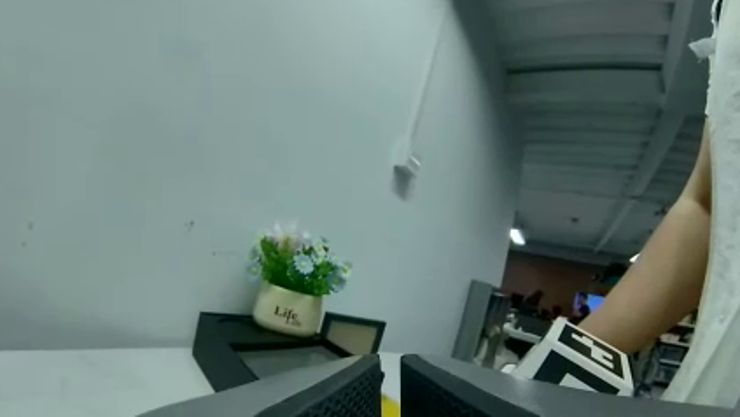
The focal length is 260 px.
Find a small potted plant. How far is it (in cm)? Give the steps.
Position in the image: (296, 270)
Endpoints: (249, 265), (326, 295)
Size in pixels = √((326 − 249)² + (295 − 265)²) = 83 px
Real size ≈ 14.3 cm
Distance from the camera = focal length × real size ÷ size in pixels = 260 × 14.3 ÷ 83 = 44.8 cm
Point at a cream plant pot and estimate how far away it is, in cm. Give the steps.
Position in the image: (280, 310)
Endpoints: (255, 301), (321, 321)
Size in pixels = √((321 − 255)² + (321 − 301)²) = 69 px
Real size ≈ 12.2 cm
Distance from the camera = focal length × real size ÷ size in pixels = 260 × 12.2 ÷ 69 = 46.0 cm
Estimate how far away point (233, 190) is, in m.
0.442
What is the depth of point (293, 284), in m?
0.442
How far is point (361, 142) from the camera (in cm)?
68.3
